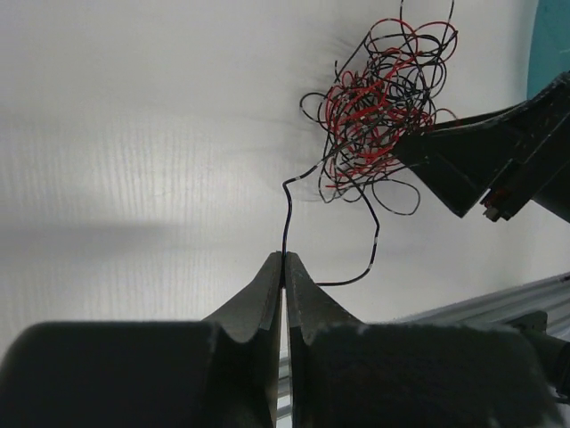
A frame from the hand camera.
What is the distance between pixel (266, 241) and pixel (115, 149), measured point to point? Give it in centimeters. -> Approx. 12.1 centimeters.
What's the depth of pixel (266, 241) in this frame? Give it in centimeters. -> Approx. 26.5 centimeters.
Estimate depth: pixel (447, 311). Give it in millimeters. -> Approx. 399 millimeters.
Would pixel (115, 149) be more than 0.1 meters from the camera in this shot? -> Yes.
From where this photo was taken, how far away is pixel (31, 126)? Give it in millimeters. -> Approx. 185 millimeters.
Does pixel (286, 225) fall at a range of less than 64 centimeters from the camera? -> Yes.
